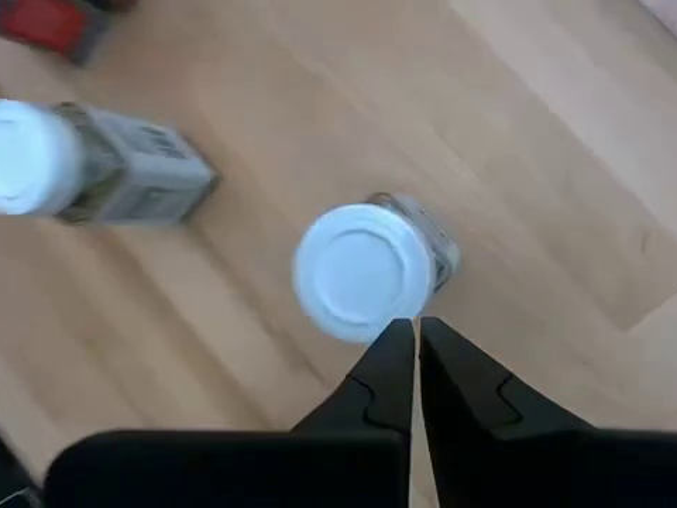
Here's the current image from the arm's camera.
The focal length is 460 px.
Estimate the camera's range to the white-capped bagel sesame jar at (367, 271). Measure in inches. Answer in JSON.
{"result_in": 5.8}
Estimate the camera's range to the point at (442, 194). Measure in inches. Answer in JSON.
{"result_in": 9.4}
Estimate the camera's range to the point at (612, 113). Measure in inches. Answer in JSON.
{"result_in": 8.2}
Estimate the camera's range to the point at (516, 402). Measure in inches. Answer in JSON.
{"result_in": 2.5}
